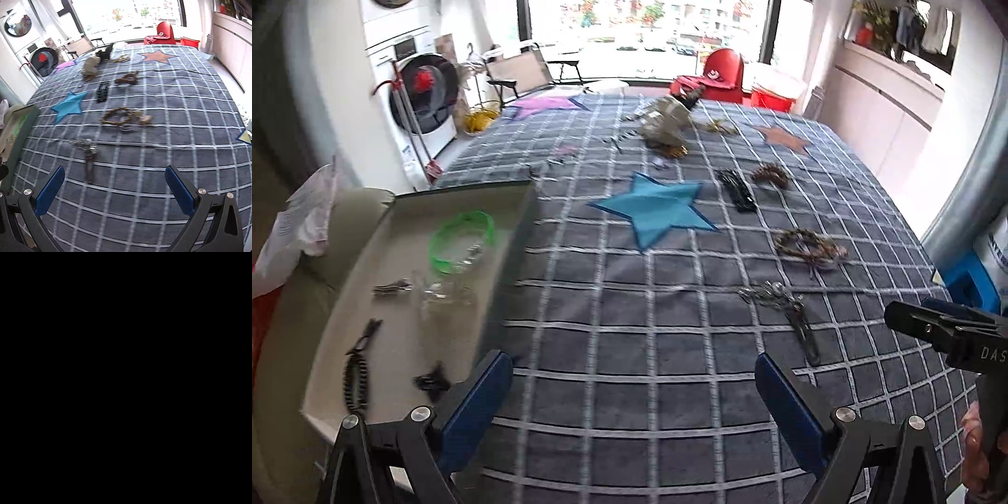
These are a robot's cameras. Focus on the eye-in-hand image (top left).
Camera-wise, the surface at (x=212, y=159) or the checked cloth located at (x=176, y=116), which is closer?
the surface at (x=212, y=159)

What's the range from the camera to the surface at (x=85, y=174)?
7.0 inches

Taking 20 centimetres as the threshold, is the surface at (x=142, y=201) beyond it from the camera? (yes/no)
no

